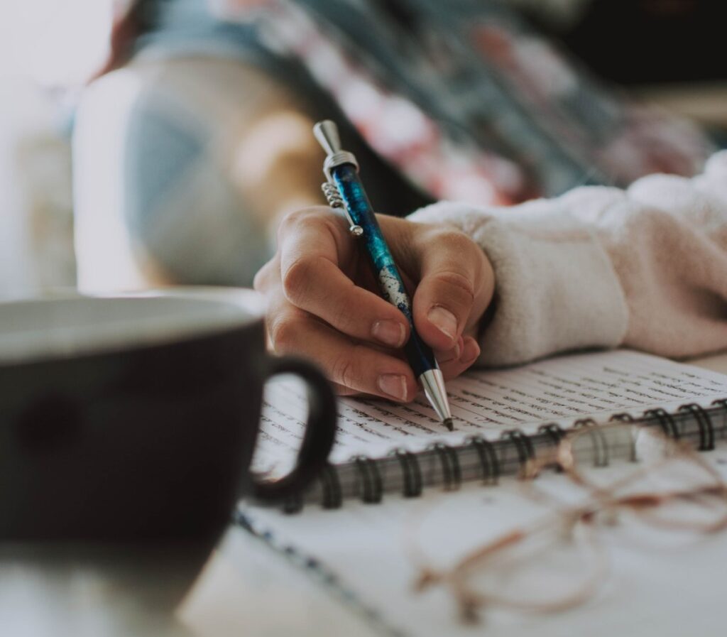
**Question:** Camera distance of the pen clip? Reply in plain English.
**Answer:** The camera is separated from the pen clip by 51 centimetres.

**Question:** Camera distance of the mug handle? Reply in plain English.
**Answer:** The camera is separated from the mug handle by 35 centimetres.

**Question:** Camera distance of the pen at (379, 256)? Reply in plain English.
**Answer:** The camera is separated from the pen at (379, 256) by 48 centimetres.

